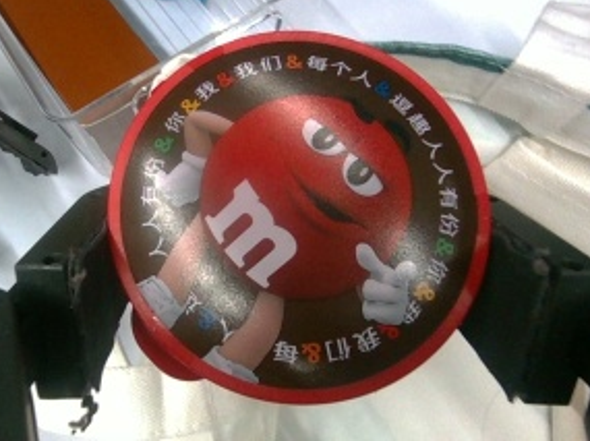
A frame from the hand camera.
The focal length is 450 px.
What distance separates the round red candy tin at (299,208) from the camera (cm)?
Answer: roughly 8.1 cm
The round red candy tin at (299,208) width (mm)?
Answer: roughly 68 mm
